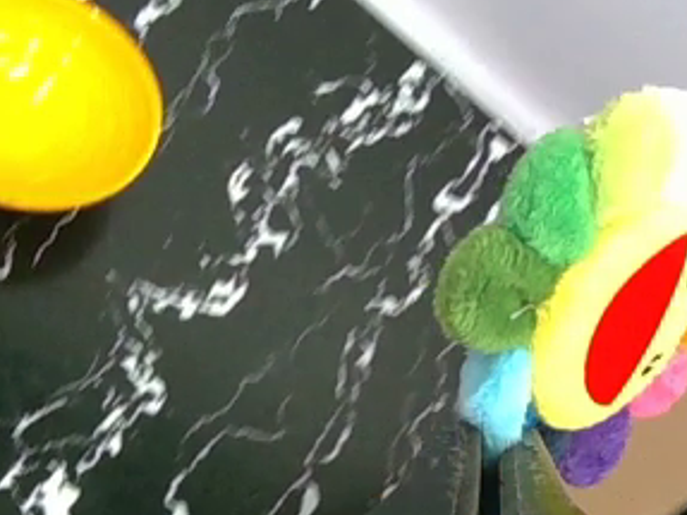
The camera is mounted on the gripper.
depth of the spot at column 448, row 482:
10.7 centimetres.
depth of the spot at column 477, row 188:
67.1 centimetres.
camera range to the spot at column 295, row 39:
64.7 centimetres.
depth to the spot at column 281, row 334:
55.1 centimetres.
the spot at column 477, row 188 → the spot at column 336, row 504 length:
25.9 centimetres.
